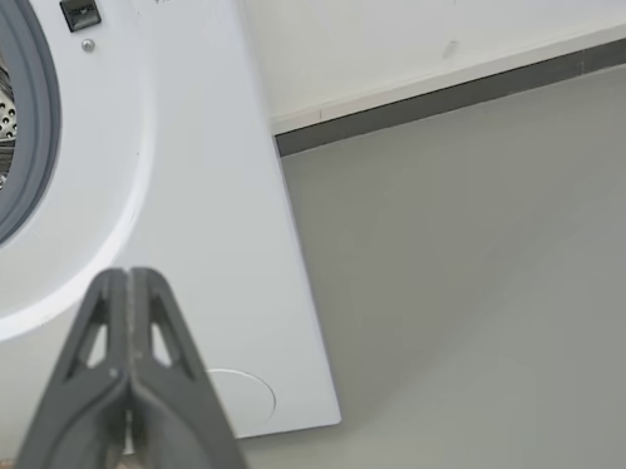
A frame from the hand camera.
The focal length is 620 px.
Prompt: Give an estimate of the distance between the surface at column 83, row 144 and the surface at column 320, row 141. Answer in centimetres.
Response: Measured in 3D, the distance from the surface at column 83, row 144 to the surface at column 320, row 141 is 72.3 centimetres.

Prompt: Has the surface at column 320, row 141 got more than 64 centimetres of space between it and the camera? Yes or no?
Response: Yes

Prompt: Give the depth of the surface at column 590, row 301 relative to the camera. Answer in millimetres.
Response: The surface at column 590, row 301 appears at a camera distance of 786 millimetres.

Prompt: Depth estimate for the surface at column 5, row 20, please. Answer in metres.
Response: The z-distance from the camera to the surface at column 5, row 20 is 0.378 metres.

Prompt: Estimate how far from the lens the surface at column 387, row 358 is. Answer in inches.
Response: In camera coordinates, the surface at column 387, row 358 has a depth of 29.9 inches.

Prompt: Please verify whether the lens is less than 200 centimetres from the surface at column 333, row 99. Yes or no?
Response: Yes

